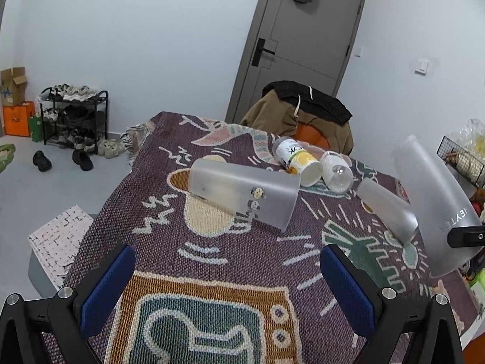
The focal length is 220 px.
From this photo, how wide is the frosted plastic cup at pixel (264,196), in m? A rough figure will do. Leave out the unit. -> 0.07
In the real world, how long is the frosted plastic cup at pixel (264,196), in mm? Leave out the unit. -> 150
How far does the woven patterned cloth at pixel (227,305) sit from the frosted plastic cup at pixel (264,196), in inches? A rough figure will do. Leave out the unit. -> 6
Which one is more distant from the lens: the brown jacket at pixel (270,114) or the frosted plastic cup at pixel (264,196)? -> brown jacket
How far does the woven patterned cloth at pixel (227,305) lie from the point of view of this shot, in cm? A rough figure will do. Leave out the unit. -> 20
